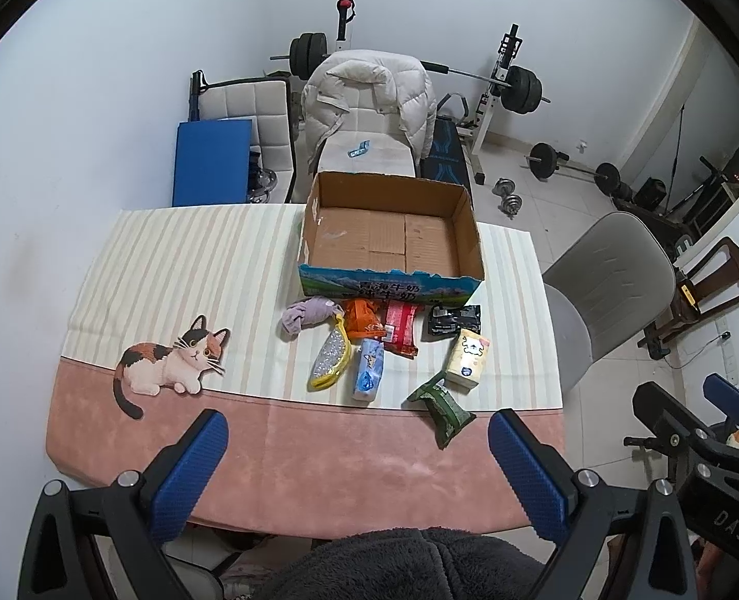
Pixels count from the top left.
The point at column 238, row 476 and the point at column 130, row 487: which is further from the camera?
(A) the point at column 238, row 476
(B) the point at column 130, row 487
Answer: A
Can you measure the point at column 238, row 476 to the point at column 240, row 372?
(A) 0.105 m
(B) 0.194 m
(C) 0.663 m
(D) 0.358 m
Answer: B
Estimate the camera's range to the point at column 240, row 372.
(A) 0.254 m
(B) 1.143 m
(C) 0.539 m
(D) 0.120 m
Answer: C
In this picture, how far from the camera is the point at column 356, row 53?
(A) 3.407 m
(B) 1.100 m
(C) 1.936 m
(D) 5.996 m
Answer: B
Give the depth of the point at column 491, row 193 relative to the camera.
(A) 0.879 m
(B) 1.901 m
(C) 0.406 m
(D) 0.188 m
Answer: B
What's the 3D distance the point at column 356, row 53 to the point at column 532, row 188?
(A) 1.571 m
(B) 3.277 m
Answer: A
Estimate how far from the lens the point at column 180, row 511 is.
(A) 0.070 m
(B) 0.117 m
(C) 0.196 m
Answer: A
